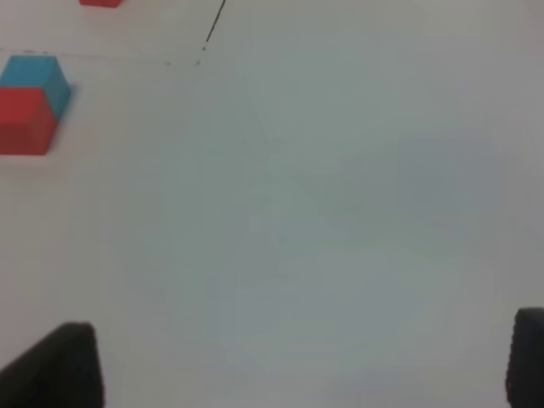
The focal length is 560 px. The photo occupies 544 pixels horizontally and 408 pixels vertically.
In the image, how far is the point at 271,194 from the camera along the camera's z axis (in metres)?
0.43

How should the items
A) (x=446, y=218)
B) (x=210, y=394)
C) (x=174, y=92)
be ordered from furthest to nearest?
(x=174, y=92)
(x=446, y=218)
(x=210, y=394)

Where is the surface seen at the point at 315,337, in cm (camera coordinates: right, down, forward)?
(2.8, 8.4, 35.8)

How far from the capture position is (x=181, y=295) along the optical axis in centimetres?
37.9

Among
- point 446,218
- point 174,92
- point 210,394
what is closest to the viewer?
point 210,394

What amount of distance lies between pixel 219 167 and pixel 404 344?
0.640ft

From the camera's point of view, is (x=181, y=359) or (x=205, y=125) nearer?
(x=181, y=359)

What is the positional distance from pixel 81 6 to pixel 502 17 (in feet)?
1.40

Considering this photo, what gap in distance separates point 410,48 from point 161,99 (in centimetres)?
23.7

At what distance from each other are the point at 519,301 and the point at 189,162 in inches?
10.27

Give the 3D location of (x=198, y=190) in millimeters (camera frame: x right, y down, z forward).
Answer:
(-56, -10, 435)

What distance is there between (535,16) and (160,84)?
371 mm

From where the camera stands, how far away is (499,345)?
0.35 m

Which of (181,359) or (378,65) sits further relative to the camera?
(378,65)

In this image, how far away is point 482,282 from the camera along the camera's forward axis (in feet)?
1.24

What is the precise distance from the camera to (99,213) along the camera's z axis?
1.393 feet

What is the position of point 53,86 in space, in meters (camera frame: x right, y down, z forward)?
(-0.180, -0.097, 0.473)

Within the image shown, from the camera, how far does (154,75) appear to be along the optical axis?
52.1cm

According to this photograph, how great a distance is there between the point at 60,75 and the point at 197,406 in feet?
1.00

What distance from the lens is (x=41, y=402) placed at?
0.310 feet

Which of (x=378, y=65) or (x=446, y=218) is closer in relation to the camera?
(x=446, y=218)

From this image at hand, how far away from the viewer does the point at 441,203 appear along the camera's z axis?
0.42 metres

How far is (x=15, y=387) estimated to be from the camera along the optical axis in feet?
0.30
